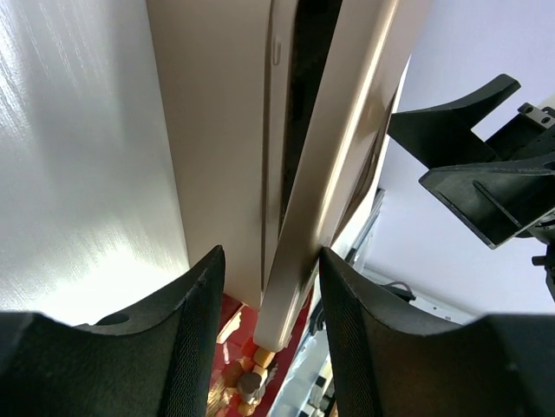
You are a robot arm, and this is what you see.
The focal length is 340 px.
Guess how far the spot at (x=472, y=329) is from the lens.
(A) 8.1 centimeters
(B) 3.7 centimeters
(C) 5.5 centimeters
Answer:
B
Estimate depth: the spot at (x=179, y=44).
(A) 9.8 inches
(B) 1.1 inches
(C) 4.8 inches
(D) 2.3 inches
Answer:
C
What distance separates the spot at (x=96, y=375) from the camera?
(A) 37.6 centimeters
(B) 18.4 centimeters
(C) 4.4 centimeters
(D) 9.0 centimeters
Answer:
C
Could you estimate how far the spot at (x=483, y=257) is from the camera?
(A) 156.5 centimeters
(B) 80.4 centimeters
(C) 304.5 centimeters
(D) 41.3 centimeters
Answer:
B
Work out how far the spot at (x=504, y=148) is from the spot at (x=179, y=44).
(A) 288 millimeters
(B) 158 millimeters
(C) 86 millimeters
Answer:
A
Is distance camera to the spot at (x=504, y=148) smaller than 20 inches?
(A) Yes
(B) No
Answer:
A
